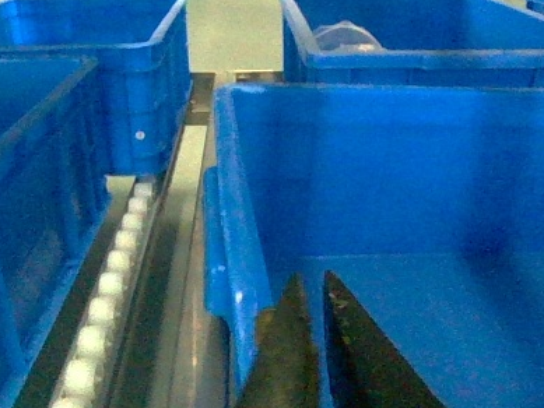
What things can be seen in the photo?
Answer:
Blue plastic bins, white rollers, a clear plastic item, and dark gripper fingers
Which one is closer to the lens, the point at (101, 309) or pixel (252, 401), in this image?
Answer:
pixel (252, 401)
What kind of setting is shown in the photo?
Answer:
It looks like a storage rack or shelf with rows of small white rollers, with open plastic bins on it.
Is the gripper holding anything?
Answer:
No, it doesn't appear to be holding anything
